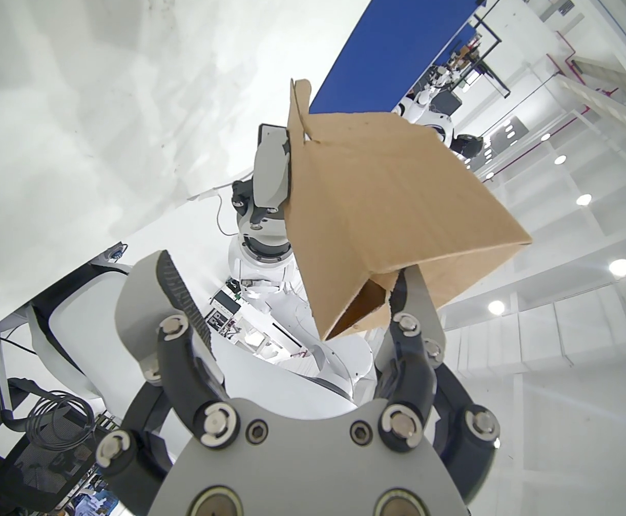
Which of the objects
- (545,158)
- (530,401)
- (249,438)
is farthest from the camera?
(545,158)

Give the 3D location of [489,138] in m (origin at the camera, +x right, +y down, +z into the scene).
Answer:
(5.098, -3.446, 6.936)

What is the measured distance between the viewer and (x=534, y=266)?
488.4cm

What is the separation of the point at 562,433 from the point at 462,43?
5.66 meters

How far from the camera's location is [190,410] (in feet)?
0.21

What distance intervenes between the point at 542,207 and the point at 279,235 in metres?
7.58

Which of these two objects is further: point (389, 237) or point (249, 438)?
point (389, 237)

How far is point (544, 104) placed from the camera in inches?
232.07

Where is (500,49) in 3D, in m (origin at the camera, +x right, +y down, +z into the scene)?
(4.477, -4.970, 5.465)

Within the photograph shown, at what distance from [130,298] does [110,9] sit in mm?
188

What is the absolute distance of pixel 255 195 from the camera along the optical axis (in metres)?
0.19

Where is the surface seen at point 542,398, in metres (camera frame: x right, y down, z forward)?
(4.047, 2.472, 4.014)

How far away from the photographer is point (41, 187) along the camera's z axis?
0.593 feet

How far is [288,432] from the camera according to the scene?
60 millimetres

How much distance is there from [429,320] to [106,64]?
0.26 m

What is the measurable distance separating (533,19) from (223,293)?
9748mm

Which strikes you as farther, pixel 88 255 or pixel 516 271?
pixel 516 271

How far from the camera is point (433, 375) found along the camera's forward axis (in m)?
0.08

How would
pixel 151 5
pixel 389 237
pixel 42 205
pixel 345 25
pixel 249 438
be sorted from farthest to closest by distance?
1. pixel 345 25
2. pixel 42 205
3. pixel 151 5
4. pixel 389 237
5. pixel 249 438

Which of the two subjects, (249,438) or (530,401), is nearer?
(249,438)

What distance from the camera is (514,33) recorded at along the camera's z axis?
515.6 centimetres

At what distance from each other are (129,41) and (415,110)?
2188 mm

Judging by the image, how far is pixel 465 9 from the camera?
610 millimetres
